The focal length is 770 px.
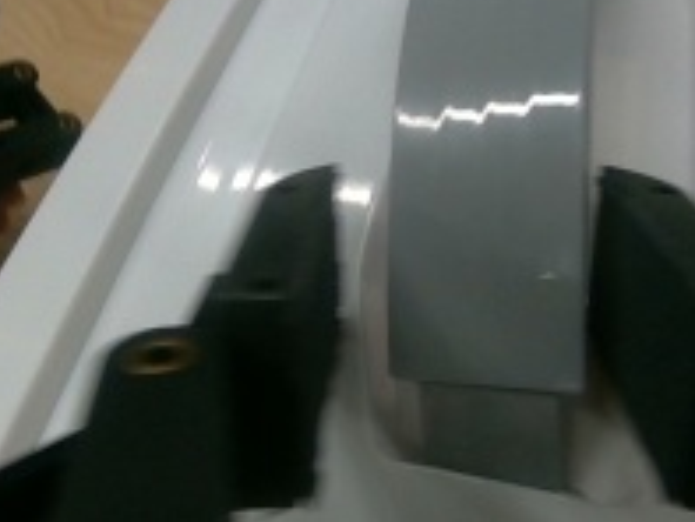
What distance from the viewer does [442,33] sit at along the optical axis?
11.8 centimetres

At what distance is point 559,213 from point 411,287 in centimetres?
2.4

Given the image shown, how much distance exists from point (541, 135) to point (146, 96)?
12.1 centimetres

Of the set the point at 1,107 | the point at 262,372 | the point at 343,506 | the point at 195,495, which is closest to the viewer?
the point at 195,495

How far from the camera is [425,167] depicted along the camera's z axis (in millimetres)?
108

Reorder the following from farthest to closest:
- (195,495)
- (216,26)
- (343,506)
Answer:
(216,26) > (343,506) > (195,495)

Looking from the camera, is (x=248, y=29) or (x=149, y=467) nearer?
(x=149, y=467)

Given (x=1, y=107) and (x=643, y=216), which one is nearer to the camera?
(x=643, y=216)

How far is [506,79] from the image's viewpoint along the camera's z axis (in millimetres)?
106

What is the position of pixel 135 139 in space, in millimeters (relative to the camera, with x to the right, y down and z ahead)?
(-50, -29, 183)

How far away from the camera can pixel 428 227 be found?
106 mm

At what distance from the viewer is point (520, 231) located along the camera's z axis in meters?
0.098

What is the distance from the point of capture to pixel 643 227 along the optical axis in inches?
3.39

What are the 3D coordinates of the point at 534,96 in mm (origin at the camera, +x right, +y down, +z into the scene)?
(26, -22, 102)

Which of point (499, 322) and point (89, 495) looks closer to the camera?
point (89, 495)

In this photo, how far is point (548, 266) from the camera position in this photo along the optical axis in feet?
0.313

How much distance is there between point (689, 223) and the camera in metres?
0.086

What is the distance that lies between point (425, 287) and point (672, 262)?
0.120 feet

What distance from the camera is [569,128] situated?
9.7 centimetres

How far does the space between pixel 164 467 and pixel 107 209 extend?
4.77 inches

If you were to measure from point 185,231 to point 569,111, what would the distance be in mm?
99

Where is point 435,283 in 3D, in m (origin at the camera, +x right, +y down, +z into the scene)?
(0.012, 0.003, 0.106)
